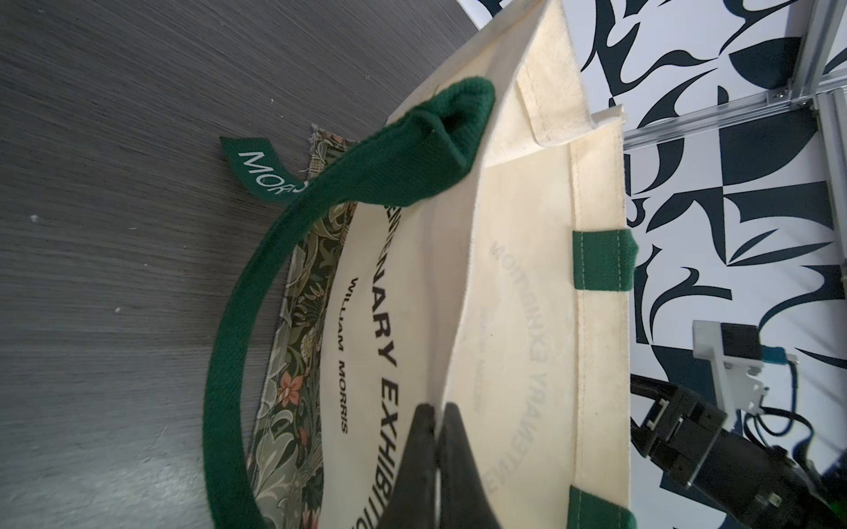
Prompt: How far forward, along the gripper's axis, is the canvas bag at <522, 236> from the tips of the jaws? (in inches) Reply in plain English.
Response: In the gripper's forward direction, the gap from the tips to the canvas bag at <522, 236> measures 5.3 in.

